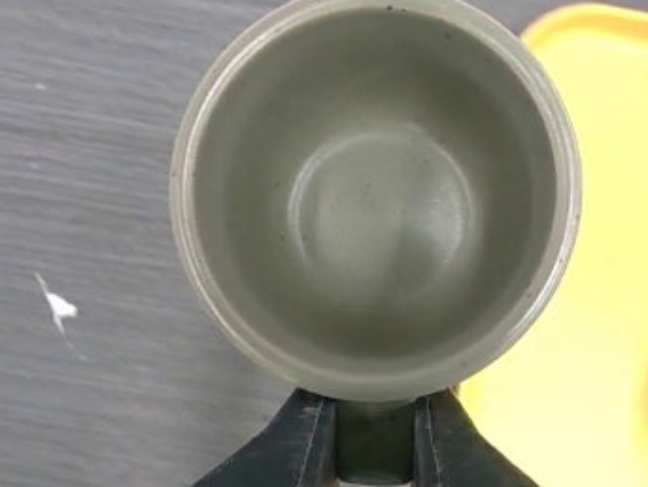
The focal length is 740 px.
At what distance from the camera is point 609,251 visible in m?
0.267

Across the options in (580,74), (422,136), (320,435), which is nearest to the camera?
(320,435)

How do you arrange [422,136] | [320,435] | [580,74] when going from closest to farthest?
[320,435] < [422,136] < [580,74]

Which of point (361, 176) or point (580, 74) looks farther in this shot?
point (580, 74)

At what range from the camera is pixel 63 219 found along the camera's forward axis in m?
0.276

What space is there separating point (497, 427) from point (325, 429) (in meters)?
0.161

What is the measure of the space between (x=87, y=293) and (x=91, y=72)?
8.3cm

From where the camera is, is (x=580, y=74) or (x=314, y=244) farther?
(x=580, y=74)

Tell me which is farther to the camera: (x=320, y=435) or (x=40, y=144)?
(x=40, y=144)

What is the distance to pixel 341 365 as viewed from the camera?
12.1cm

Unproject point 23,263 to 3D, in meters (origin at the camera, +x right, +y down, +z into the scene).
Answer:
(-0.107, 0.008, 0.274)

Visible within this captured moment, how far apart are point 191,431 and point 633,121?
19.9 centimetres

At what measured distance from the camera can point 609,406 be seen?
256 mm

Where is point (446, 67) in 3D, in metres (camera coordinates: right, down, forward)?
(0.020, -0.028, 0.122)

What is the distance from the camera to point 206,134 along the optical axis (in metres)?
0.118

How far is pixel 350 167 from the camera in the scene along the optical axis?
139mm

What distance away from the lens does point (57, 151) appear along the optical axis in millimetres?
282

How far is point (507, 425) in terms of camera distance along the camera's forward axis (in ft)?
0.838

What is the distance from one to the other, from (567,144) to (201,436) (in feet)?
0.616

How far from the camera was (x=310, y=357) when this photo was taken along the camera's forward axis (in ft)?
0.397

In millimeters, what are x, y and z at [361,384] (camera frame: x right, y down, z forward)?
(6, 23, 117)

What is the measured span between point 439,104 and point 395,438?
5.8cm

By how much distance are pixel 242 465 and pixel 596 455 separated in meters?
0.196
